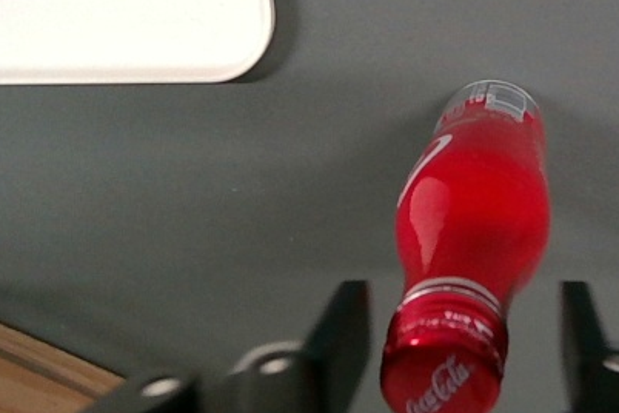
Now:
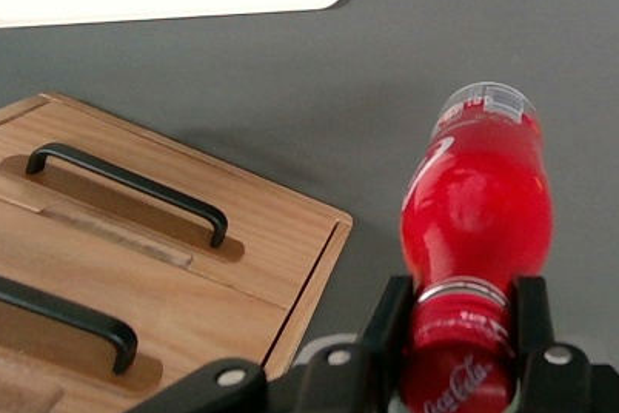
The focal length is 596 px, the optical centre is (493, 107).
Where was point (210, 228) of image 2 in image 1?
out of view
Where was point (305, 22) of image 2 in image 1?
[194, 102]
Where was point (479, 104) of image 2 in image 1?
moved
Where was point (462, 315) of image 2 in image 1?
moved
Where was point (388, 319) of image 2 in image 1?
on the gripper
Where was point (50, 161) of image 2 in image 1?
out of view
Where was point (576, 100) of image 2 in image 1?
out of view
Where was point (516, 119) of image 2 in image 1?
moved
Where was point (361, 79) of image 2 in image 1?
[296, 212]
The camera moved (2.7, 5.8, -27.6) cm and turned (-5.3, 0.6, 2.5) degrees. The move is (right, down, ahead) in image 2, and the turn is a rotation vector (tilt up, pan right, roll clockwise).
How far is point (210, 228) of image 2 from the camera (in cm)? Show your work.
In image 1: out of view, so can't triangulate
Depth by eye ≈ 51.7 cm
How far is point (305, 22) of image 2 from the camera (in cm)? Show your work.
In image 1: (194, 102)
Lens distortion: small
With the camera's turn undone = (194, 102) rotated by (5.3, -0.6, -2.5) degrees = (184, 60)
Disparity in x = 184 − 305 = -121 px
Pixels from centre = 184 − 493 = -309 px
Depth = (focal length × move right − pixels from centre × move ahead) ÷ disparity = (596 × 2.7 − (-309) × (-27.6)) ÷ (-121) = (1609.2 − 8528.4) ÷ (-121) = -6919.2 ÷ (-121) = 57.2 cm
